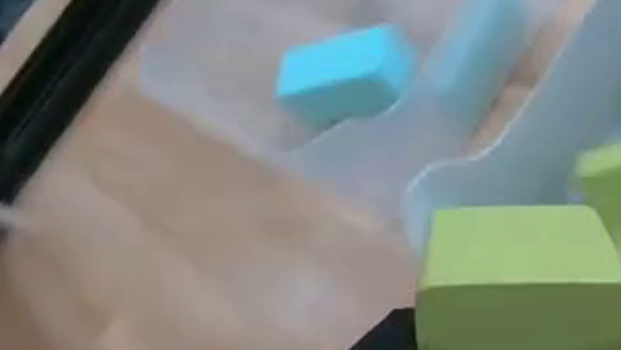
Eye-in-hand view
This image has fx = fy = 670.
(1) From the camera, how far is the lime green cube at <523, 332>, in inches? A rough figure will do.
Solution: 3 inches.
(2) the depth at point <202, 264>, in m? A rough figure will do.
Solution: 0.37 metres.
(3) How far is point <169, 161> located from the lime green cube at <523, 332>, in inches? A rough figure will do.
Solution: 14 inches.
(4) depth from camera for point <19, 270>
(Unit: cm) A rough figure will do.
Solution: 48 centimetres.
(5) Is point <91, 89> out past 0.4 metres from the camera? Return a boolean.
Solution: True
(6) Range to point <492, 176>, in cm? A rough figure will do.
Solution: 23 centimetres.
